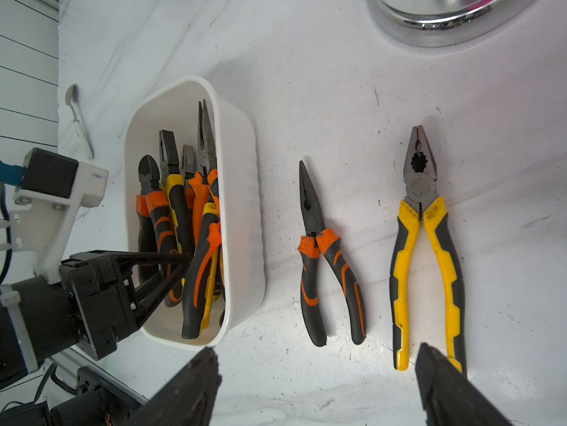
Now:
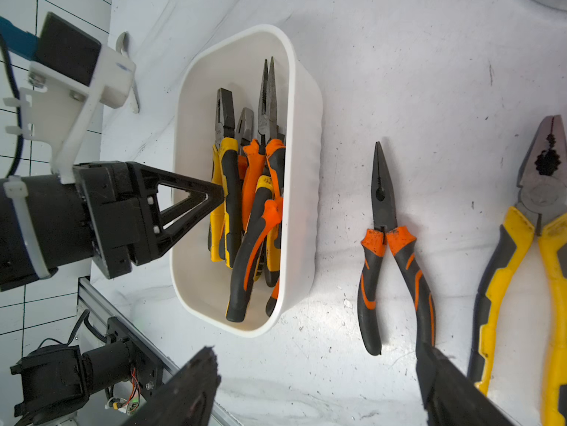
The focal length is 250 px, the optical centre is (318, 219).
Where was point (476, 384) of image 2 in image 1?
[398, 353]
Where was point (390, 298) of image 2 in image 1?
[329, 293]
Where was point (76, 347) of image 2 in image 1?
[44, 404]
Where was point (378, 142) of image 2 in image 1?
[301, 161]
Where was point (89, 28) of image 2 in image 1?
[37, 83]
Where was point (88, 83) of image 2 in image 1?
moved
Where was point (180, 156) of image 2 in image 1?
[131, 196]
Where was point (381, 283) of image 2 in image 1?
[320, 282]
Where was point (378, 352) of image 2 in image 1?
[323, 343]
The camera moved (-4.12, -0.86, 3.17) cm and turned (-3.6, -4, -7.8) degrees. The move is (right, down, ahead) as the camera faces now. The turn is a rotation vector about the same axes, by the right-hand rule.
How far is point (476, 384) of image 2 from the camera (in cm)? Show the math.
In image 1: (398, 353)
Lens distortion: small, but non-square pixels can throw off triangulation
Depth by eye: about 16.4 cm
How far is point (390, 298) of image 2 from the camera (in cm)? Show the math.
In image 1: (329, 293)
Lens distortion: small
Without the rotation = (329, 293) rotated by (3.6, 4, 7.8) degrees = (337, 278)
Shift in x = 337 - 390 = -53 px
Pixels from centre = 337 - 318 = 19 px
Depth = (focal length * move right - pixels from centre * move ahead) / shift = (250 * (-4.12) - 19 * 3.17) / (-53) = (-1030 - 60.23) / (-53) = -1090.23 / (-53) = 20.6 cm
